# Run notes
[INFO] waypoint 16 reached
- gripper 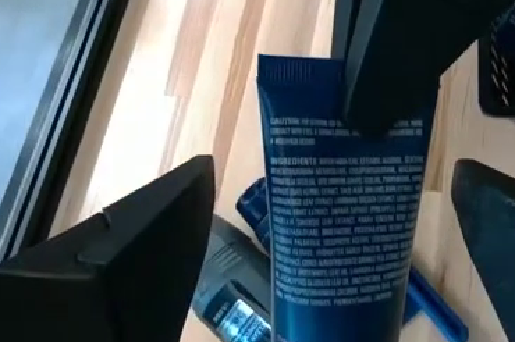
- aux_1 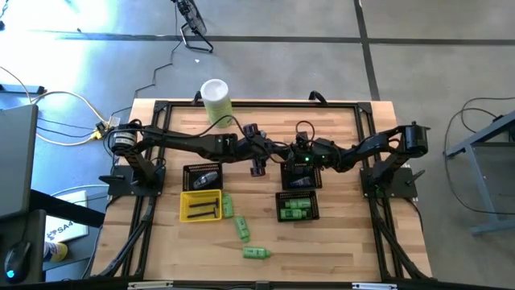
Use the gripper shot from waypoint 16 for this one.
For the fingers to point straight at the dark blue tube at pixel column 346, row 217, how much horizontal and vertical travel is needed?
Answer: 0.002 m to the right / 0.002 m down
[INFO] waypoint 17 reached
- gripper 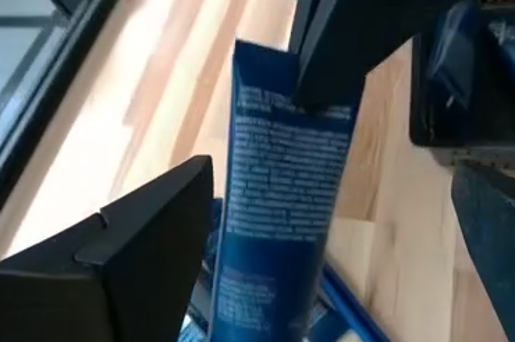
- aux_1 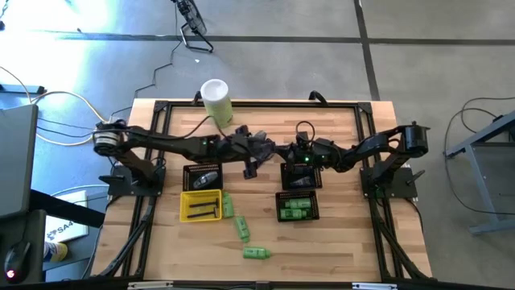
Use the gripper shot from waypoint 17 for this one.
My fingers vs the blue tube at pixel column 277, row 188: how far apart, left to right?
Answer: 0.015 m to the left
